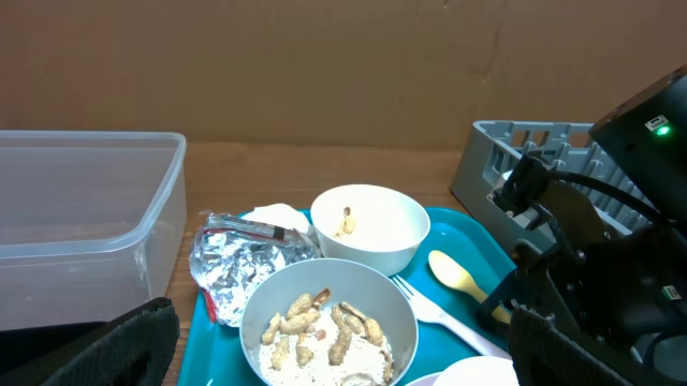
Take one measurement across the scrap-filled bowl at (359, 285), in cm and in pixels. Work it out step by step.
Real span ≈ 12.1 cm
Edges: (240, 322), (415, 320)
Span in the image = sqrt((415 - 240)^2 + (322 - 320)^2) = 175 px
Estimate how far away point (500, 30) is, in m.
0.558
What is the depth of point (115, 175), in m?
0.360
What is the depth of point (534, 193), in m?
0.239
